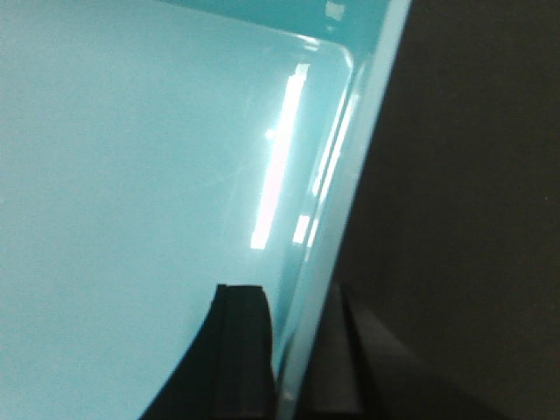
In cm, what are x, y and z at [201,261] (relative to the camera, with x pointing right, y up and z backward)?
(-3.4, -2.8, -19.1)

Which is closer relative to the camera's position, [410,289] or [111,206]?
[111,206]

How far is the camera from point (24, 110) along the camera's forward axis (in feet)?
0.637

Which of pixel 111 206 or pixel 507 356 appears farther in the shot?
pixel 507 356

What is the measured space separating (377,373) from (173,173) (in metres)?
0.141

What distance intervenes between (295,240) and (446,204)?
227mm

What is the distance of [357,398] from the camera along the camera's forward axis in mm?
77

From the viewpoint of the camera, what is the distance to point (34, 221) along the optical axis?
0.623ft

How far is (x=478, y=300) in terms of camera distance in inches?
14.74

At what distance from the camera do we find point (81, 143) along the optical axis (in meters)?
0.192

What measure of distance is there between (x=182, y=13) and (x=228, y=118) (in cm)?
5.0

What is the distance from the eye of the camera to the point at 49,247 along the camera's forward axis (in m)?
0.190

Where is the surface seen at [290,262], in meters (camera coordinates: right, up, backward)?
(0.004, -0.029, -0.188)

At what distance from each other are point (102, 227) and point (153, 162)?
0.117 feet

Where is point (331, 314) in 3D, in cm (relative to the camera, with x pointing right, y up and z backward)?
(1.1, -2.6, -9.7)

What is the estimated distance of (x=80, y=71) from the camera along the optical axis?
0.195m

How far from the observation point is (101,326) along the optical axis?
0.622ft

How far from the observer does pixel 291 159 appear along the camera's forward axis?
0.197 metres

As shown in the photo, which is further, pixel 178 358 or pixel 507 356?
pixel 507 356

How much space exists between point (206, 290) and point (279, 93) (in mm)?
94
